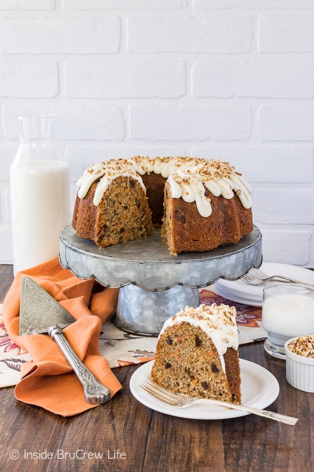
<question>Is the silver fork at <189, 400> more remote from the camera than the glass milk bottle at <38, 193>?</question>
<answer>Nope.</answer>
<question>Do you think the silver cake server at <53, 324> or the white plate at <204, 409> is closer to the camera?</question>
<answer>Should be the white plate.</answer>
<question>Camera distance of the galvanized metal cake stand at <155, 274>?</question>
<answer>Close to 1.12 metres.</answer>
